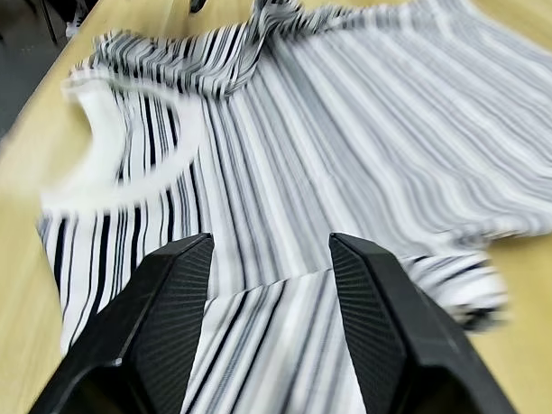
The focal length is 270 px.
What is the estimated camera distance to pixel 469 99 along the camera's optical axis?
231mm

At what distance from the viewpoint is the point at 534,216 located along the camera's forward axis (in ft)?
0.482

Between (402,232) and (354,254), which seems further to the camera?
(402,232)

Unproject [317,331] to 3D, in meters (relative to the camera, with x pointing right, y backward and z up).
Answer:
(0.018, -0.118, -0.055)

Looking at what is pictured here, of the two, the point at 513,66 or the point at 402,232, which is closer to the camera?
the point at 402,232

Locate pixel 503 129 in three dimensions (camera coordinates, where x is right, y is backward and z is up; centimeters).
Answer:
(16.9, -20.6, 5.8)

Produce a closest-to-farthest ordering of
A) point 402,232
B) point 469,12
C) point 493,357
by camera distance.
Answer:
point 493,357 < point 402,232 < point 469,12

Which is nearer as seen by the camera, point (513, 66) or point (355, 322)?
point (355, 322)

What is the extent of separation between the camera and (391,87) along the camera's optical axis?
24.3 cm

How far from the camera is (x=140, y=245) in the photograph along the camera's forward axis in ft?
0.473

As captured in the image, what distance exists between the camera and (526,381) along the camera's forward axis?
10.9 cm

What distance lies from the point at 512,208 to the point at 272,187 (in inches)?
5.43

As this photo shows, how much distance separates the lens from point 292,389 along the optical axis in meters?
0.105

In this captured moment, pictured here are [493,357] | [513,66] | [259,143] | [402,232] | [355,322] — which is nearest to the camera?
[355,322]

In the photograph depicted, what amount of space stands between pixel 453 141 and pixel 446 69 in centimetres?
10.9

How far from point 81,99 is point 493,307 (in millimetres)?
283

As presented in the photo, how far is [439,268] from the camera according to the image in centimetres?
12.7

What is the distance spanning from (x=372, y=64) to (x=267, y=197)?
0.622ft

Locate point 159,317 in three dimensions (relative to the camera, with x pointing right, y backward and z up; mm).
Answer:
(-26, -59, -24)

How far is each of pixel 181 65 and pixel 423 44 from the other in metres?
0.242

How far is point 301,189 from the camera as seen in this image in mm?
171

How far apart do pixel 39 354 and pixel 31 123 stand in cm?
18.6

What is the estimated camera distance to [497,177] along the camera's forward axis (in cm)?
17.5
